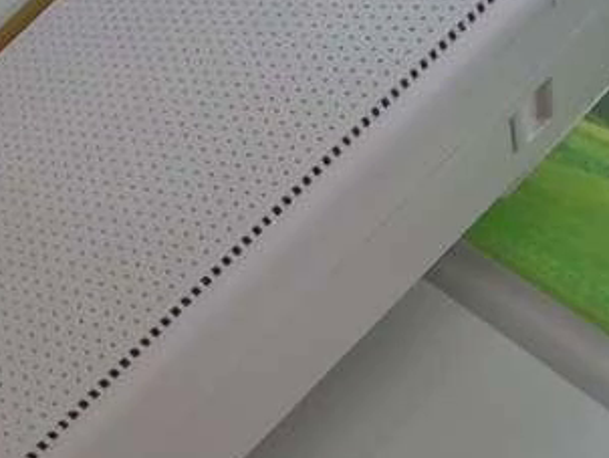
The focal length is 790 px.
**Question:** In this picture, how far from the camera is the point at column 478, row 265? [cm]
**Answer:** Roughly 122.6 centimeters from the viewpoint.

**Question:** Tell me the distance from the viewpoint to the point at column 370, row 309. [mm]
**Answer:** Close to 964 millimeters.

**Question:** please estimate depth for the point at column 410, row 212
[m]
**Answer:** The depth is 0.904 meters.

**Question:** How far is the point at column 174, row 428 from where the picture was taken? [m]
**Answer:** It's 0.810 meters away.

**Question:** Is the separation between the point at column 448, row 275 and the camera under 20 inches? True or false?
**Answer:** false

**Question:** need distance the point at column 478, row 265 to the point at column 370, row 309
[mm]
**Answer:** Close to 323 millimeters.

